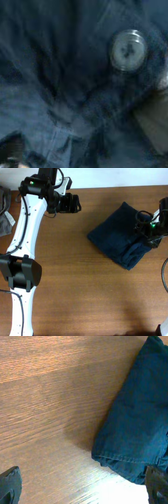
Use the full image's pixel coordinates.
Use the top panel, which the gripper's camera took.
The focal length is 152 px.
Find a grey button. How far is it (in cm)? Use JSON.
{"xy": [128, 49], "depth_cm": 12.0}
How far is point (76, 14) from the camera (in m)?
0.133
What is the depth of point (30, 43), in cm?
17.0
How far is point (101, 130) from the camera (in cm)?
14.5
